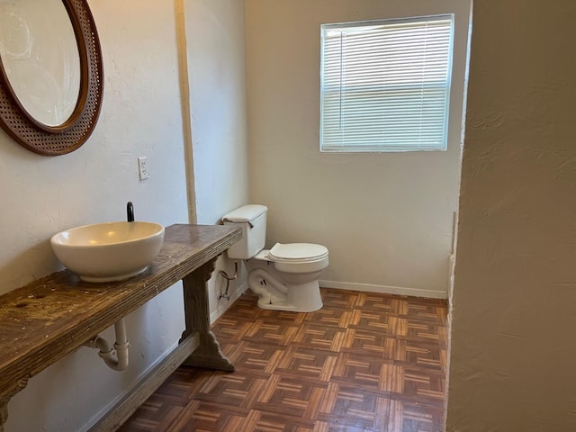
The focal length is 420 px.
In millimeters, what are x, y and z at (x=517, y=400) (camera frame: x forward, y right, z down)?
(1261, 687, 550)

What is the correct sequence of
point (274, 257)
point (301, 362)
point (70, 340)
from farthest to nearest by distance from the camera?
point (274, 257) > point (301, 362) > point (70, 340)

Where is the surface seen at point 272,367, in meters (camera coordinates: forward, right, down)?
(2.27, -0.08, 0.82)

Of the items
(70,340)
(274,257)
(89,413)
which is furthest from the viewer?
(274,257)

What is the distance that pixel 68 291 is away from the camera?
4.49ft

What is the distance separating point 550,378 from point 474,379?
20 centimetres

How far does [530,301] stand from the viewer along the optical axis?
3.92ft

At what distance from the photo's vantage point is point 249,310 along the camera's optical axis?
3012 mm

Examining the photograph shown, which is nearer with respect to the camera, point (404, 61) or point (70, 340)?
point (70, 340)

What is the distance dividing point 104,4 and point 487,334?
1.89 m

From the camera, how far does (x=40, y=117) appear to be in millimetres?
1476

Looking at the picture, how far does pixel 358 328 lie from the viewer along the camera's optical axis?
270 cm

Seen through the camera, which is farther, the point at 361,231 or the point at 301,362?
the point at 361,231

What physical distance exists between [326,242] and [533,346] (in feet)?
7.00

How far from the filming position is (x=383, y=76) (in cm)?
297

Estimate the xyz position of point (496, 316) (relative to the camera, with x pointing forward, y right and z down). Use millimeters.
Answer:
(1230, 608, 293)

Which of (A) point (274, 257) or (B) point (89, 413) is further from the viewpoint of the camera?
(A) point (274, 257)

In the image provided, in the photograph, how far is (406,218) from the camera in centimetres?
308

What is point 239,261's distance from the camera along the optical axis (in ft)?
10.5

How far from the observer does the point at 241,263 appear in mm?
3277

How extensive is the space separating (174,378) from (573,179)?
197 cm

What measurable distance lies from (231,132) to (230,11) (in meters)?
0.81

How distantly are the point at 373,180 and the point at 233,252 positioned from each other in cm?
114
